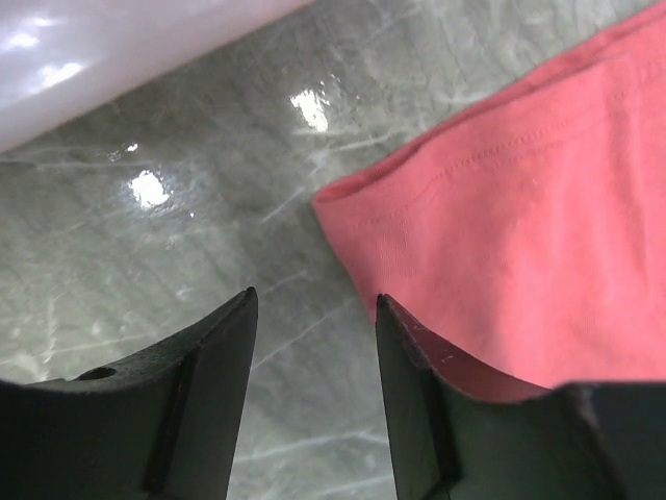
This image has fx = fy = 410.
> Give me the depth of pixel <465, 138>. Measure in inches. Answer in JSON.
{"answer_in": 6.0}
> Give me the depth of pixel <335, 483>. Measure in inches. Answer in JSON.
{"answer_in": 7.4}
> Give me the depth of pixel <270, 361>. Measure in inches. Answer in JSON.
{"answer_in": 6.5}
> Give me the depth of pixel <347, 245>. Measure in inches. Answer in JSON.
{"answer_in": 6.2}
